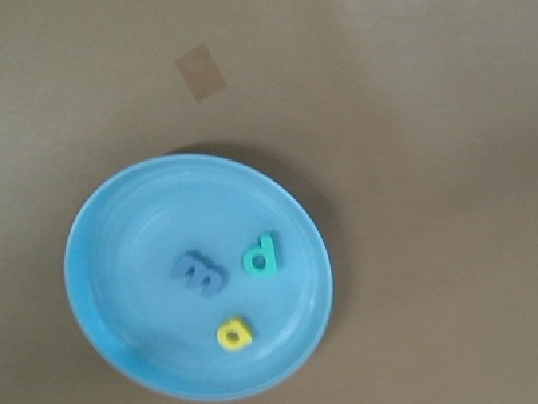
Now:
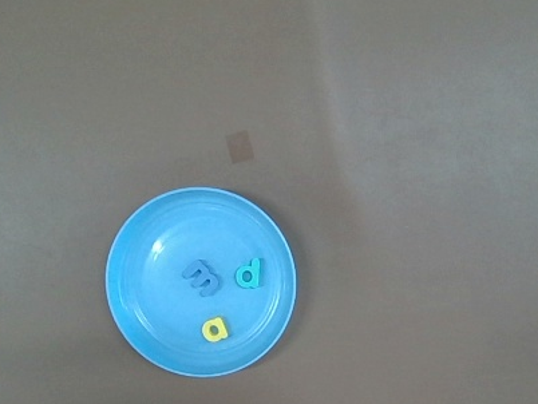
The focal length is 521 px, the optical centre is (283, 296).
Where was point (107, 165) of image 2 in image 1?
[21, 146]
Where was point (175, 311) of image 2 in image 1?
[176, 321]
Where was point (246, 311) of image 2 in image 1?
[269, 304]
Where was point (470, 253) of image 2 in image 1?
out of view
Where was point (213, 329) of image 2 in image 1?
[231, 336]
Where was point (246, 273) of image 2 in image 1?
[257, 258]
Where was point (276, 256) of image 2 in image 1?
[292, 225]
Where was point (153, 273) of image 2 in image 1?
[130, 279]
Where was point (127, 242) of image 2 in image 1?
[84, 252]
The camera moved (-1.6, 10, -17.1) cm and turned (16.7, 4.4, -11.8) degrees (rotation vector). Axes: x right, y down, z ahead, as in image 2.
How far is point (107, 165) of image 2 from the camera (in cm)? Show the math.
In image 1: (21, 146)
Lens distortion: small
Corrected for the turn = (21, 146) rotated by (-16.7, -4.4, 11.8) degrees = (6, 245)
Disparity in x = 6 − 107 = -101 px
Pixels from centre = 6 − 283 = -277 px
Depth = (focal length × move right − pixels from centre × move ahead) / disparity = (521 × (-1.6) − (-277) × (-17.1)) / (-101) = (-833.6 − 4736.7) / (-101) = -5570.3 / (-101) = 55.2 cm
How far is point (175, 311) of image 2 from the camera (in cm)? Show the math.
In image 1: (176, 321)
Lens distortion: small
Corrected for the turn = (176, 321) rotated by (-16.7, -4.4, 11.8) degrees = (107, 452)
Disparity in y = 452 − 311 = 141 px
Pixels from centre = 452 − 296 = 156 px
Depth = (focal length × move down − pixels from centre × move ahead) / disparity = (521 × 10 − 156 × (-17.1)) / 141 = (5210 − (-2667.6)) / 141 = 7877.6 / 141 = 55.9 cm
